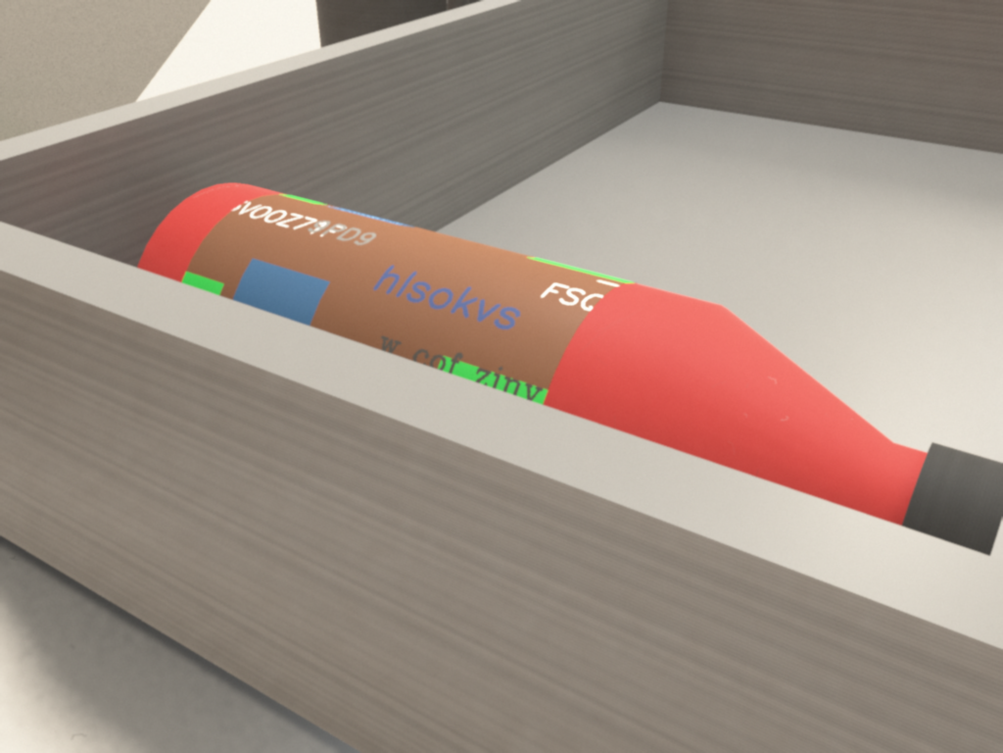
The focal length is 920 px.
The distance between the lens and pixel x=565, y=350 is 6.4 inches.
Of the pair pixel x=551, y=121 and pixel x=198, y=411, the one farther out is pixel x=551, y=121.
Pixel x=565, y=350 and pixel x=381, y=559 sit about 2.1 inches from each other.
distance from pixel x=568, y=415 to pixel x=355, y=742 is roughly 3.2 inches
